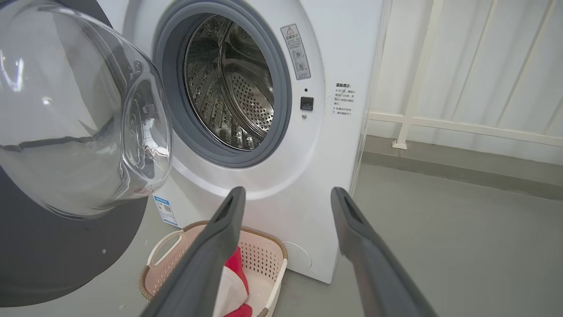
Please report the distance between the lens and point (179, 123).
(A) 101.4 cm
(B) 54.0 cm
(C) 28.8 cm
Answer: (B)
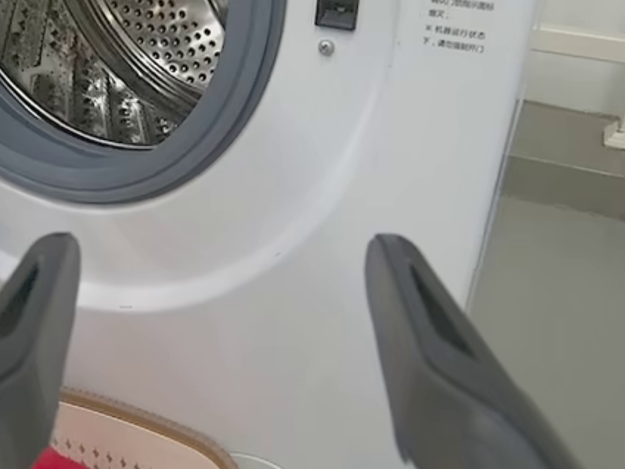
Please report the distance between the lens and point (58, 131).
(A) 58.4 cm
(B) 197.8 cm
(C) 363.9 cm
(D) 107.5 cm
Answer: (A)
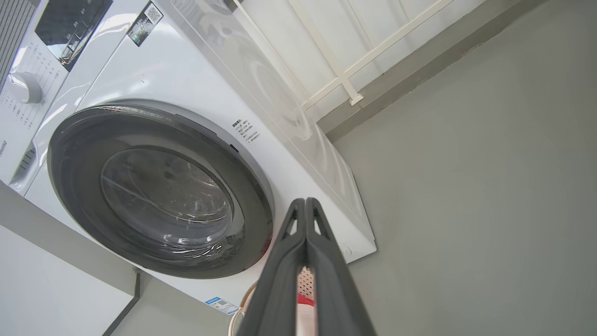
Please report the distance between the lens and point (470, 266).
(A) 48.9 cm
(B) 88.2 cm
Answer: (A)
